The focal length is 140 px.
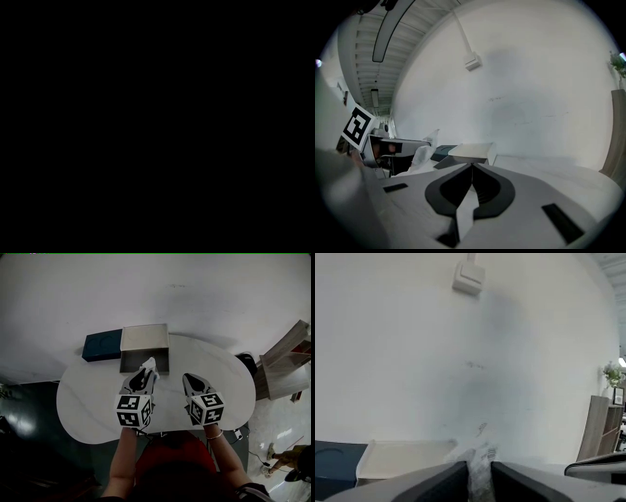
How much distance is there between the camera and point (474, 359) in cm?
43.1

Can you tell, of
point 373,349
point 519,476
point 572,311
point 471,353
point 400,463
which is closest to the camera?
point 519,476

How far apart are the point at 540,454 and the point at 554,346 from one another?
53.5cm

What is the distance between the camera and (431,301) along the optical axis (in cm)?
37.4

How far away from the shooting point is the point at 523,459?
534mm

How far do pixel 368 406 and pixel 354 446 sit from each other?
0.386 ft

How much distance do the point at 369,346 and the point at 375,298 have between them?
0.131 m

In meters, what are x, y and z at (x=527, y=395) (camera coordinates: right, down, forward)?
(0.226, 0.067, 0.524)

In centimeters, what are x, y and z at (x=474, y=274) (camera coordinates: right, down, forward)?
(0.9, -30.7, 37.5)

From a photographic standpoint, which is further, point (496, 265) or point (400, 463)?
point (496, 265)

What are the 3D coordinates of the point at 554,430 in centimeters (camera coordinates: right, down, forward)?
(43.4, 26.6, 61.7)

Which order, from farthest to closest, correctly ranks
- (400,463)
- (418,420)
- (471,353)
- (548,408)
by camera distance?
1. (548,408)
2. (471,353)
3. (418,420)
4. (400,463)

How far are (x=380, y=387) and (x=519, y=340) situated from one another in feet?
1.569

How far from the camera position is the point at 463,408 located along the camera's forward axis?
419 mm

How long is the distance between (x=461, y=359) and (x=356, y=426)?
0.347 meters

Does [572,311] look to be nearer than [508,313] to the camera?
No

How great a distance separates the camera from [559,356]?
0.609 metres

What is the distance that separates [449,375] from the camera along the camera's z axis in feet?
1.316

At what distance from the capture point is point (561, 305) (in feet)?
2.026

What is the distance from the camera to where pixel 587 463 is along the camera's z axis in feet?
0.394

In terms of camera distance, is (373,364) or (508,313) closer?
(373,364)

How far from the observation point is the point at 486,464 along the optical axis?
0.098m

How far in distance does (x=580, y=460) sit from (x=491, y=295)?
1206 millimetres
